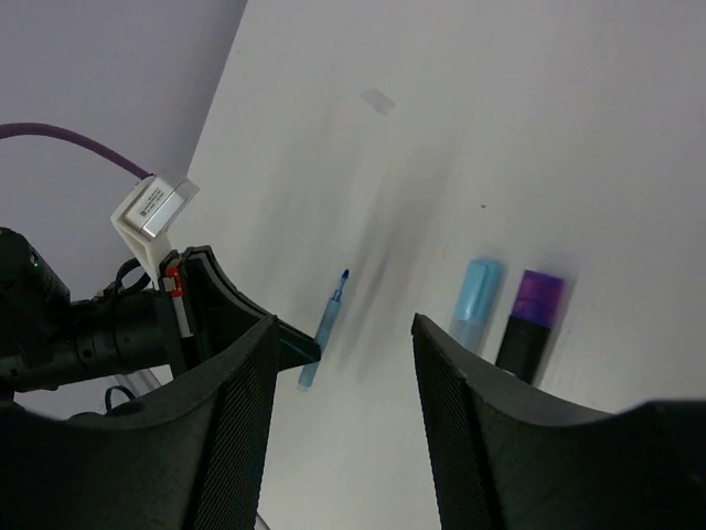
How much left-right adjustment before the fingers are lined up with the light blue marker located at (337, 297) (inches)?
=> 0.4 inches to the left
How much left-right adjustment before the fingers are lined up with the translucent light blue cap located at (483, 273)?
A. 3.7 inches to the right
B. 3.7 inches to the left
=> A. 3.7 inches to the right
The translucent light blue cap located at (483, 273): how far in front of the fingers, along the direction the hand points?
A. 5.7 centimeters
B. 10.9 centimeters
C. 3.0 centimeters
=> B. 10.9 centimeters
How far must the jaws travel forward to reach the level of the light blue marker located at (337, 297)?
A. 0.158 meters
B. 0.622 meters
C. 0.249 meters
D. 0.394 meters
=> A. 0.158 meters
